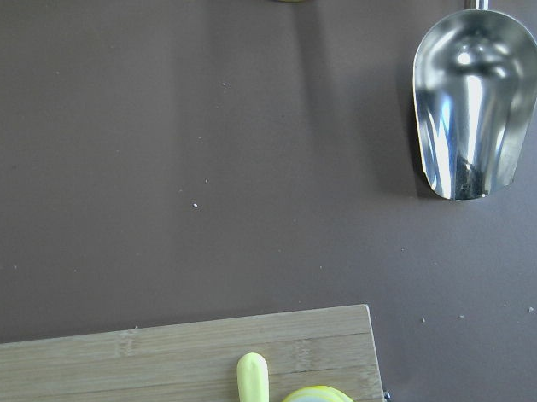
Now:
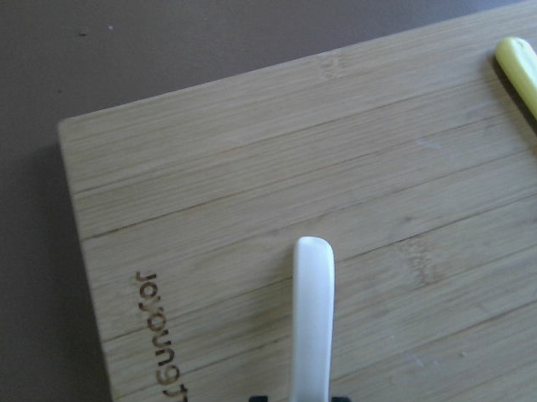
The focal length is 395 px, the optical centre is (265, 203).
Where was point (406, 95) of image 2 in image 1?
[167, 381]
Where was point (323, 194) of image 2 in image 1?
out of view
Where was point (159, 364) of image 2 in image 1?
out of view
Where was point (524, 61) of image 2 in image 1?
[249, 382]
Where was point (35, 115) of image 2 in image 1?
out of view
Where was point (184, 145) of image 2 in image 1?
[18, 386]
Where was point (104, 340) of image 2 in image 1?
out of view
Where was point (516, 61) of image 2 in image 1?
[244, 380]
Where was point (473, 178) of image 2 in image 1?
out of view
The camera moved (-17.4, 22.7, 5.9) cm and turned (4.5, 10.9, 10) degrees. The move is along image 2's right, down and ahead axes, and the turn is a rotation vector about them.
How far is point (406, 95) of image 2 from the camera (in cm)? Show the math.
Match in image 1: (167, 381)
Lens distortion: small
Corrected for the turn = (167, 381) rotated by (-4.5, -10.9, -10) degrees = (116, 456)
Parallax in y = 456 - 95 = 361 px
Pixels from centre = 456 - 203 = 253 px
Depth = (focal length * move down - pixels from centre * move ahead) / parallax = (395 * 22.7 - 253 * 5.9) / 361 = (8966.5 - 1492.7) / 361 = 7473.8 / 361 = 20.7 cm
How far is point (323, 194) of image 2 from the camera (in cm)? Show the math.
Match in image 1: out of view, so can't triangulate
Estimated depth ~ 18.7 cm
